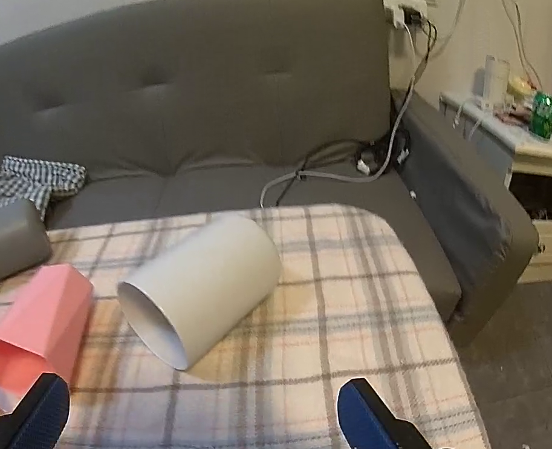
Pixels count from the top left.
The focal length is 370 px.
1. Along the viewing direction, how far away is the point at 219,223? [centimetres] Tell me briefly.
From the viewpoint of this photo, the point at 219,223 is 25.7 cm away.
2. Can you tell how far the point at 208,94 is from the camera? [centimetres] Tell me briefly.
Along the camera's viewing axis, the point at 208,94 is 85.2 cm out.
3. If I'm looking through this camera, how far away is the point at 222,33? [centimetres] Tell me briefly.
The estimated depth of the point at 222,33 from the camera is 79.0 cm.
